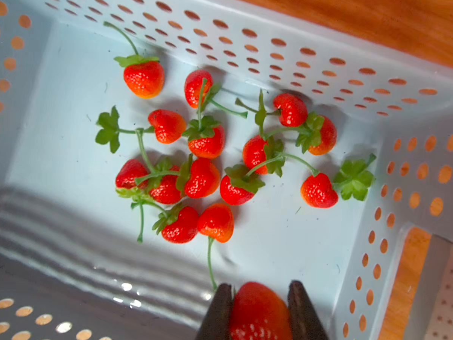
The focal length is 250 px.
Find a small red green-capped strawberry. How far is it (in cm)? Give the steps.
Location: (259, 326)
Endpoints: (230, 331), (290, 325)
Span in pixels = √((290 - 230)² + (331 - 325)²) = 60 px
Real span ≈ 1.8 cm
Distance = focal length × real span / span in pixels = 250 × 1.8 / 60 = 7.5 cm
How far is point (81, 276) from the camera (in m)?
0.20
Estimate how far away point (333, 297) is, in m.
0.19
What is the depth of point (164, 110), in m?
0.18
